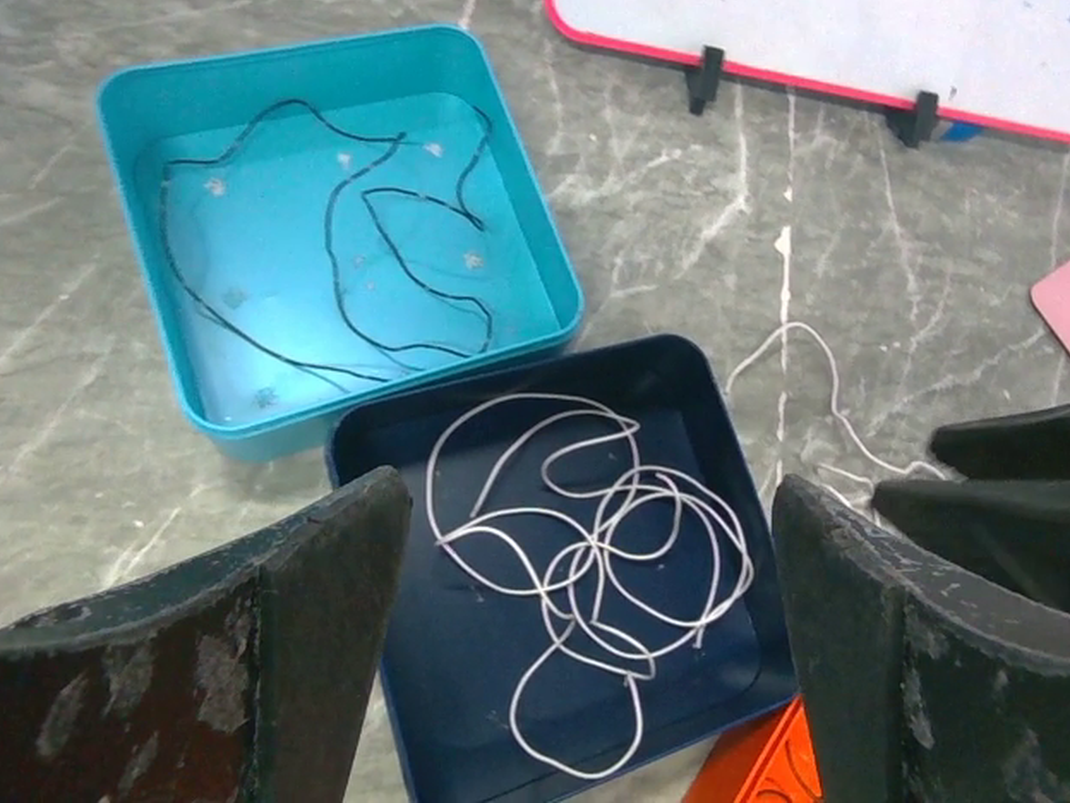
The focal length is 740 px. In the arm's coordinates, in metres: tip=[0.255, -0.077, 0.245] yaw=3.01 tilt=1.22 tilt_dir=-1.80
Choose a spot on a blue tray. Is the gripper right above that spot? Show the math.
Blue tray: at (467, 632)
Going straight down, the gripper lands at: (476, 575)
Gap right in the picture ~ -0.002 m
Gap up in the picture ~ -0.026 m
Picture right, in the arm's axes = (cos(yaw), sin(yaw)) = (cos(3.01), sin(3.01)) = (-0.991, 0.131)
Picture up, in the arm's axes = (-sin(yaw), cos(yaw)) = (-0.131, -0.991)
Move = gap right * picture right + gap up * picture up = -0.002 * (-0.991, 0.131) + (-0.026) * (-0.131, -0.991) = (0.005, 0.026) m
Target = tip + move = (0.255, -0.077) + (0.005, 0.026) = (0.260, -0.051) m
Distance to move = sqrt(0.005**2 + 0.026**2) = 0.026 m
Lined up (within 0.02 m)? 0.026 >= 0.02, so no
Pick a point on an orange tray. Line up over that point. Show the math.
Orange tray: at (758, 767)
Going straight down, the gripper lands at: (476, 575)
Gap right in the picture ~ 0.125 m
Gap up in the picture ~ -0.082 m
Picture right, in the arm's axes = (cos(yaw), sin(yaw)) = (cos(3.01), sin(3.01)) = (-0.991, 0.131)
Picture up, in the arm's axes = (-sin(yaw), cos(yaw)) = (-0.131, -0.991)
Move = gap right * picture right + gap up * picture up = 0.125 * (-0.991, 0.131) + (-0.082) * (-0.131, -0.991) = (-0.113, 0.098) m
Target = tip + move = (0.255, -0.077) + (-0.113, 0.098) = (0.142, 0.021) m
Distance to move = sqrt((-0.113)**2 + 0.098**2) = 0.150 m
Lined up already (within 0.02 m)? 0.150 >= 0.02, so no
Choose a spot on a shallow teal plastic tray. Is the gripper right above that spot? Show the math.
Shallow teal plastic tray: at (319, 167)
Going straight down, the gripper lands at: (476, 575)
Gap right in the picture ~ -0.101 m
Gap up in the picture ~ 0.215 m
Picture right, in the arm's axes = (cos(yaw), sin(yaw)) = (cos(3.01), sin(3.01)) = (-0.991, 0.131)
Picture up, in the arm's axes = (-sin(yaw), cos(yaw)) = (-0.131, -0.991)
Move = gap right * picture right + gap up * picture up = -0.101 * (-0.991, 0.131) + 0.215 * (-0.131, -0.991) = (0.072, -0.226) m
Target = tip + move = (0.255, -0.077) + (0.072, -0.226) = (0.327, -0.303) m
Distance to move = sqrt(0.072**2 + (-0.226)**2) = 0.237 m
Lined up (within 0.02 m)? 0.237 >= 0.02, so no
